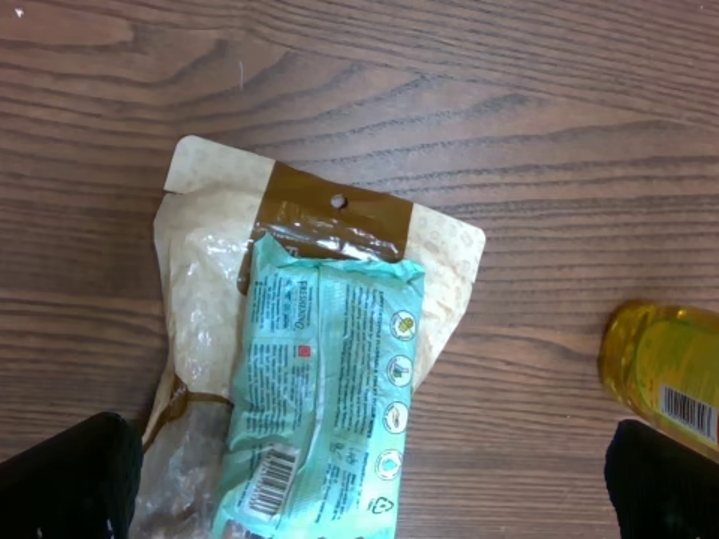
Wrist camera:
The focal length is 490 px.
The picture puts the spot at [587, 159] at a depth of twenty-five centimetres.
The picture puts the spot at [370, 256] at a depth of twenty-two centimetres.
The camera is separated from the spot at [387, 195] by twenty-four centimetres.
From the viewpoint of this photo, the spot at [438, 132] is twenty-four centimetres away.
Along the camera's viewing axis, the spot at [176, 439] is twenty centimetres out.
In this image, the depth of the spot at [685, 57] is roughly twenty-five centimetres.
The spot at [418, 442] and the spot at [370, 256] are eleven centimetres apart.
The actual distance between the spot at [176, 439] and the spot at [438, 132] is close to eighteen centimetres.
